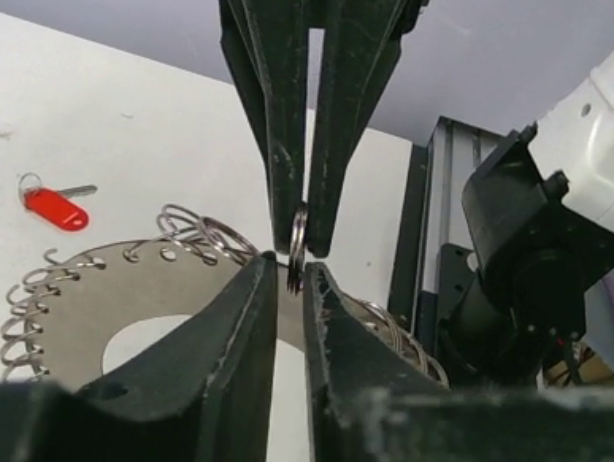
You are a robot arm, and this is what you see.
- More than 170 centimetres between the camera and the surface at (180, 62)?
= no
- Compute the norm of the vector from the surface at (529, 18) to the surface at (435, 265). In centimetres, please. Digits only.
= 26.7
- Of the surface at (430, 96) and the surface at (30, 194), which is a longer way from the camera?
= surface at (430, 96)
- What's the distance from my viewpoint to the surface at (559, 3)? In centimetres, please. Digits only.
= 55.9
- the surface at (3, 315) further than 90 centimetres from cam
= no
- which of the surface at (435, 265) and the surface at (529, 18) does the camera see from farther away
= surface at (529, 18)
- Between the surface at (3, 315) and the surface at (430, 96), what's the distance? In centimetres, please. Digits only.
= 45.4
